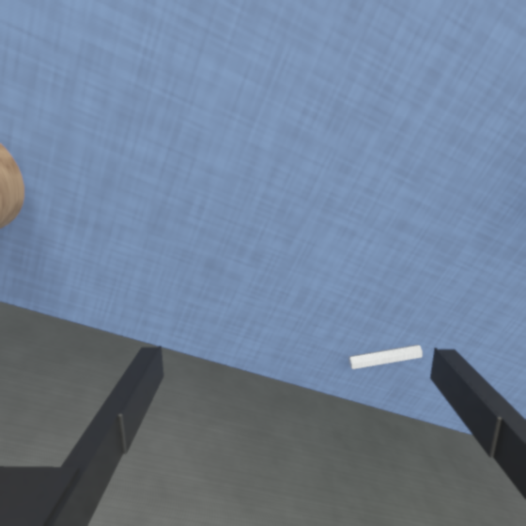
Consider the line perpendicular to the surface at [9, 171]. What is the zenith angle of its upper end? 90 degrees
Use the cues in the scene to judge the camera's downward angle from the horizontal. 64 degrees
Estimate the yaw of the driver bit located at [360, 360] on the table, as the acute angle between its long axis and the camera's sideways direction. 9 degrees
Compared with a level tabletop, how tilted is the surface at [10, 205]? 90 degrees
